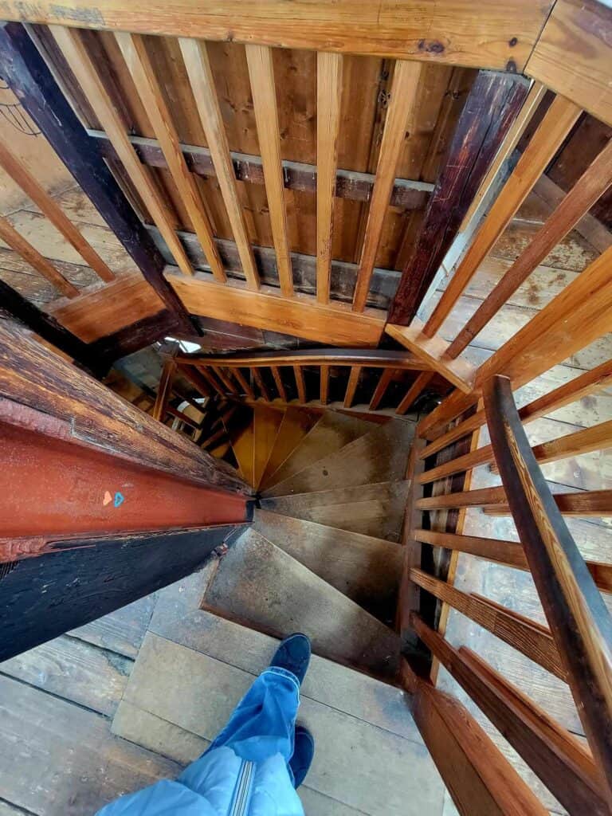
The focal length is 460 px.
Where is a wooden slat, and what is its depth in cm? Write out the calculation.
Pixel: (217, 147)
Endpoints: (191, 40), (255, 287)
Apparent span = √((255 - 191)² + (287 - 40)²) = 255 px
Actual span ≈ 63.3 cm
Distance = focal length × actual span / apparent span = 460 × 63.3 / 255 = 114.2 cm
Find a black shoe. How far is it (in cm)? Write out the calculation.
Pixel: (302, 755)
Endpoints: (296, 787), (305, 727)
Apparent span = √((305 - 296)² + (787 - 727)²) = 61 px
Actual span ≈ 19.7 cm
Distance = focal length × actual span / apparent span = 460 × 19.7 / 61 = 148.6 cm
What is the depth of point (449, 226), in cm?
119.6
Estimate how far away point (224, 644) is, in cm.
171.1
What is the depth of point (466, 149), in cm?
101.5
